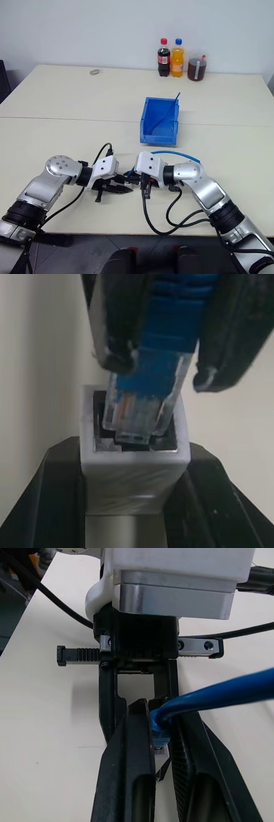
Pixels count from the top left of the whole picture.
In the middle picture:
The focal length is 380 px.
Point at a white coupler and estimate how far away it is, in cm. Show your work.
Pixel: (135, 456)
Edges: (80, 450), (190, 450)
Span in the image = 190 - 80 = 110 px
Real span: about 2.1 cm
Distance = focal length * real span / span in the image = 380 * 2.1 / 110 = 7.3 cm
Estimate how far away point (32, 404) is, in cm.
11.1
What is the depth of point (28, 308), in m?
0.126
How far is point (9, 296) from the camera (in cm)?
12.8
